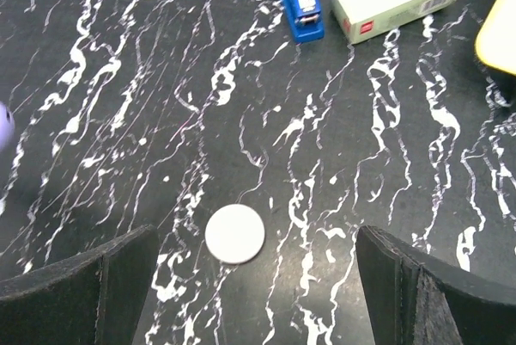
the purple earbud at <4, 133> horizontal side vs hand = left
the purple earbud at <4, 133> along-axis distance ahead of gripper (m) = 0.075
